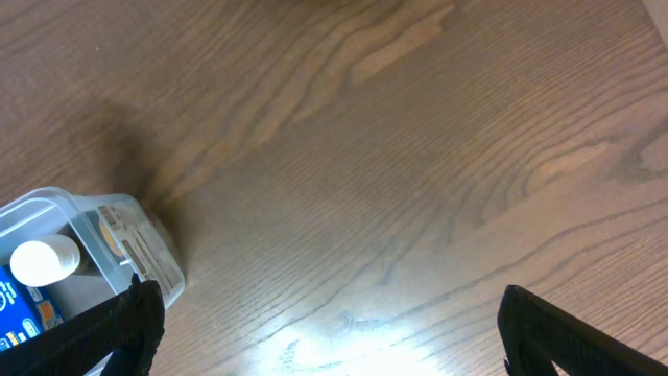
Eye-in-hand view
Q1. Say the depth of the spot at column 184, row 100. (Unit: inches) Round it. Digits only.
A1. 12

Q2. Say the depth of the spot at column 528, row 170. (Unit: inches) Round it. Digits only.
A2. 13

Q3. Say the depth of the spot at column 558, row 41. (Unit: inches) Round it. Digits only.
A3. 13

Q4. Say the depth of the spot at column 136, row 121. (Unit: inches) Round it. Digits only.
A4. 13

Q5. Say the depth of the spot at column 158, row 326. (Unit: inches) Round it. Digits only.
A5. 4

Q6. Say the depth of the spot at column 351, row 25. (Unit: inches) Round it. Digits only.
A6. 12

